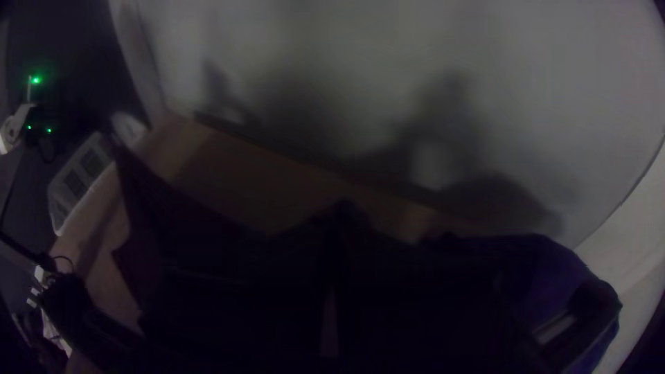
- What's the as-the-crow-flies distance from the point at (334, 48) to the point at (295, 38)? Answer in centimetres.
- 9.7 cm
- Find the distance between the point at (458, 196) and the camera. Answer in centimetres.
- 55.9 cm
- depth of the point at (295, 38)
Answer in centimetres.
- 47.8 cm
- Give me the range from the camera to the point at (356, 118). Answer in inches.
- 21.9 in
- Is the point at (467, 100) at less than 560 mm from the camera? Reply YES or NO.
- YES
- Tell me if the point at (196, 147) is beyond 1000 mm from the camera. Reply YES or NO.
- NO
